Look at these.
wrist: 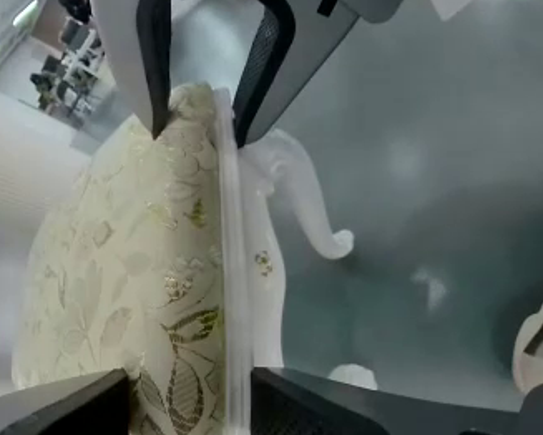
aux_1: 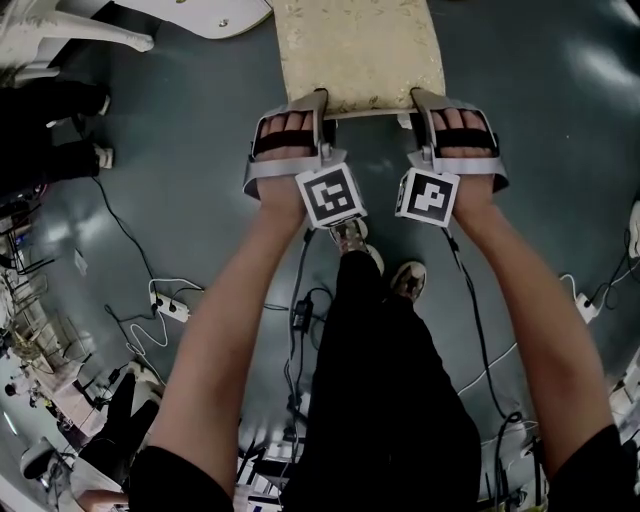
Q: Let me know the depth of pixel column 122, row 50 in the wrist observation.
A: 4 inches
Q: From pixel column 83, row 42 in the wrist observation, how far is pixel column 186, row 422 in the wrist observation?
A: 235 inches
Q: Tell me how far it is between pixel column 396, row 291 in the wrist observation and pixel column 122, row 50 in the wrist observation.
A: 13 inches
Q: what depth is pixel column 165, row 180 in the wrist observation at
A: 4 inches
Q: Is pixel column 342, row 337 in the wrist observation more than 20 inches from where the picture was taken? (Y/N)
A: N
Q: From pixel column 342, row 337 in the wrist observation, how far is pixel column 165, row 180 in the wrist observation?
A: 11 inches
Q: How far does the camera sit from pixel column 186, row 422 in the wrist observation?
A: 3 inches
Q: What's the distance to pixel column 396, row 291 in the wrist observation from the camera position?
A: 11 inches
